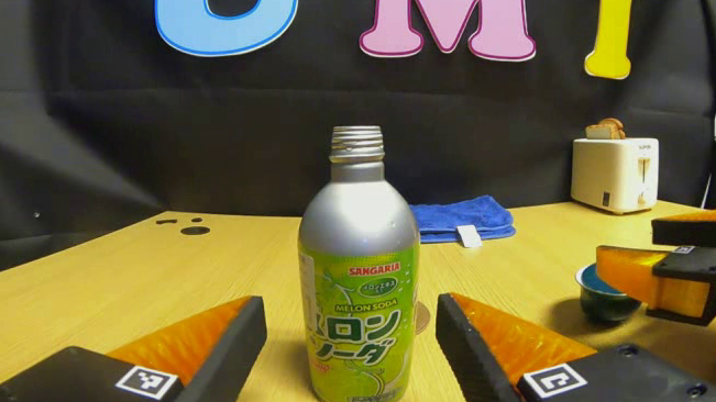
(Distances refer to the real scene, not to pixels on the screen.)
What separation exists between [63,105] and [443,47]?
766 millimetres

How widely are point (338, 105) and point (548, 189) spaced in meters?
0.506

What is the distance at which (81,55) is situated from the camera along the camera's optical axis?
48.5cm

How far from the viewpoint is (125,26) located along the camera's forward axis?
47.9 centimetres

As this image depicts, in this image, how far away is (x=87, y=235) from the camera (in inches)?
23.57

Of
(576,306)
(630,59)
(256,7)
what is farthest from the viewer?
(630,59)

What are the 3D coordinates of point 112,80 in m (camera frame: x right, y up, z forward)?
(-0.468, 0.232, 0.517)

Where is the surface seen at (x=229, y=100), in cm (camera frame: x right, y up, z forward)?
(-22.7, 19.2, 57.0)

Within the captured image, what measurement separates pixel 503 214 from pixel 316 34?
0.485 m

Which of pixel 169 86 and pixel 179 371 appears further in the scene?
pixel 169 86

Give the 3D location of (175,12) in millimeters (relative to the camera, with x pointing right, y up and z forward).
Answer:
(-329, 360, 481)

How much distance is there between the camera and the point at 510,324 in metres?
0.116

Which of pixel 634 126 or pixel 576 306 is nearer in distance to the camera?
pixel 576 306

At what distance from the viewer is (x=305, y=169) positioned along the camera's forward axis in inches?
25.29

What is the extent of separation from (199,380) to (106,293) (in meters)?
0.335

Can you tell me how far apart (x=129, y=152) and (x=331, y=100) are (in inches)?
16.20

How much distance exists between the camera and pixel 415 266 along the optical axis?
173mm

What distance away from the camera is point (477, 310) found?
0.430 ft

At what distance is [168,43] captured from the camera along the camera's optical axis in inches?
19.76

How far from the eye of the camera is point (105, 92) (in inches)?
20.59

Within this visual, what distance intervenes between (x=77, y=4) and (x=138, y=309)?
67.4 centimetres

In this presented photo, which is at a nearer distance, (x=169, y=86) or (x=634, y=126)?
(x=169, y=86)

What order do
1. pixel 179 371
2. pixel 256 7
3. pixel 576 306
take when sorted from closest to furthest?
1. pixel 179 371
2. pixel 576 306
3. pixel 256 7
